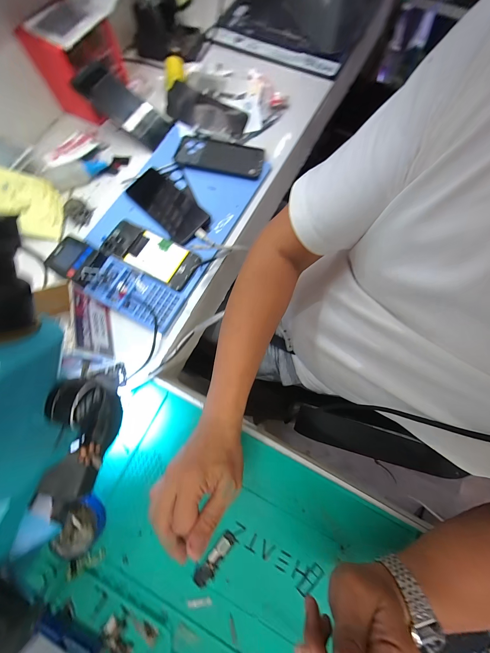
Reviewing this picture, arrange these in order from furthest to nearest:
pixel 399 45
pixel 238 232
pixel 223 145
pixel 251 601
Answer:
pixel 399 45
pixel 223 145
pixel 238 232
pixel 251 601

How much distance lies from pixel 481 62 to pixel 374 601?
1.284ft

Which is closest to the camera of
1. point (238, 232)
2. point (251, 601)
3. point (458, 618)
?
point (458, 618)

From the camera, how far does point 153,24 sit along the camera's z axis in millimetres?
551

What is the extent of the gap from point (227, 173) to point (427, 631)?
64.9 cm

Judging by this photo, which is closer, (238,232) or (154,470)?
(154,470)

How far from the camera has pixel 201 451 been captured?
0.899ft

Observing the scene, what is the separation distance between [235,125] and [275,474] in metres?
0.636

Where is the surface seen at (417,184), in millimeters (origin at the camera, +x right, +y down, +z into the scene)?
(140, -115, 199)

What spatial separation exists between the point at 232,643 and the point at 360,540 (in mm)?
192

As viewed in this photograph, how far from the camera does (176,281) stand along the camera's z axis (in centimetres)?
40.4

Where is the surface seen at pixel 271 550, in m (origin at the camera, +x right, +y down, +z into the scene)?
(0.034, 0.285, 0.313)

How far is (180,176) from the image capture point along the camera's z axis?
1.545 ft

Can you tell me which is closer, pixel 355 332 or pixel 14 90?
pixel 355 332

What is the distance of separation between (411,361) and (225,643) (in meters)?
0.390

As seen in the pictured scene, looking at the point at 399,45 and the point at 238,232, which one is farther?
the point at 399,45

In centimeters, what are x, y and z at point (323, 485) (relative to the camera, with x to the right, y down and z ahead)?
(10.6, 21.5, 33.1)

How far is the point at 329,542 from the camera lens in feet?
1.031

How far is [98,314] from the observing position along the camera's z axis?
37.0 centimetres

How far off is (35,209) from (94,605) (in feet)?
1.953

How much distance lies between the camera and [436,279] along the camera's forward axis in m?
0.200

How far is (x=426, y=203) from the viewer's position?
0.195m

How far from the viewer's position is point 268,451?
346mm
